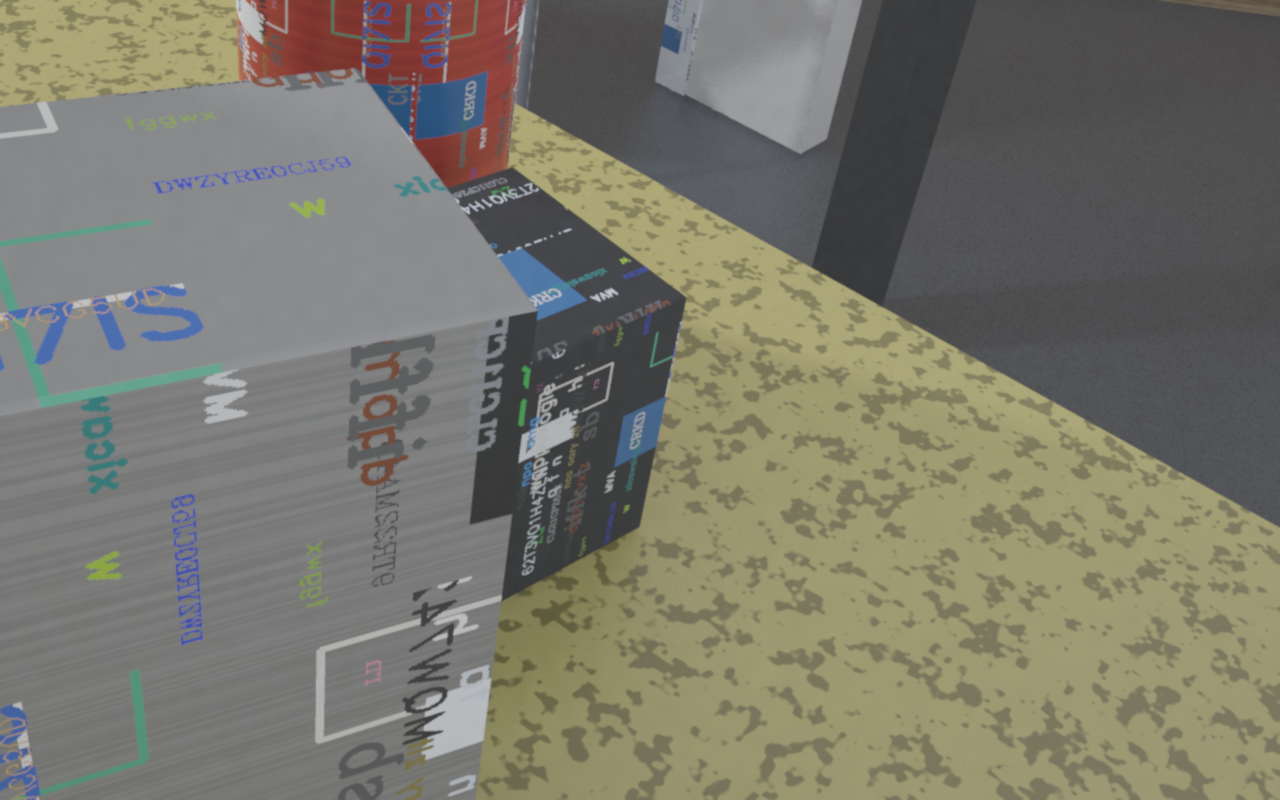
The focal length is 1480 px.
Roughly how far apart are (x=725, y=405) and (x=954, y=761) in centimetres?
13.5

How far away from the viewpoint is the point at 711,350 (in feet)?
1.54

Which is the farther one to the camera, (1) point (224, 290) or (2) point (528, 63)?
(2) point (528, 63)

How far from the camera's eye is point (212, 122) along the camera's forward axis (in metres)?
0.20

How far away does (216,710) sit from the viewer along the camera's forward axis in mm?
194

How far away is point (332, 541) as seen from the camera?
0.604 feet

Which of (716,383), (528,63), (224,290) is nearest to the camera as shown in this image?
(224,290)

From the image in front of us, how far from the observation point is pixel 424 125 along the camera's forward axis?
1.262 ft

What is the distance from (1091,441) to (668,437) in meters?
0.14

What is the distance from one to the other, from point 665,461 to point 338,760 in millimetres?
222

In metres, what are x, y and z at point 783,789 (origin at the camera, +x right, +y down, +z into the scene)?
(0.033, 0.090, 0.344)

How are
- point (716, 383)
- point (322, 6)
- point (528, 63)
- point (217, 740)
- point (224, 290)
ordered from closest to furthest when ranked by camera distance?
point (224, 290) < point (217, 740) < point (322, 6) < point (716, 383) < point (528, 63)

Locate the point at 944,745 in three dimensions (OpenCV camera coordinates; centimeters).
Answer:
(7.4, 8.4, 36.1)

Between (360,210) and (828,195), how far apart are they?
88.41 inches

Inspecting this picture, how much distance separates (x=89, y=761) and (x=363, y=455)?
0.06 m

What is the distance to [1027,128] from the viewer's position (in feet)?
8.76

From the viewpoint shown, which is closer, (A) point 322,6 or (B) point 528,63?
(A) point 322,6

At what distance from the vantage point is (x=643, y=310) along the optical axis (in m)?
0.35

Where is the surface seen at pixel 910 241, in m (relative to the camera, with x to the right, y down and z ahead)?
(0.422, -0.247, 2.313)

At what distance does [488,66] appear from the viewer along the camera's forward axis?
15.24 inches

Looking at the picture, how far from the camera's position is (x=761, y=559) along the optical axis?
0.40 metres

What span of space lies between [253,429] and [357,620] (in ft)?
0.13

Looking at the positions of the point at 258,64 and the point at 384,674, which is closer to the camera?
the point at 384,674
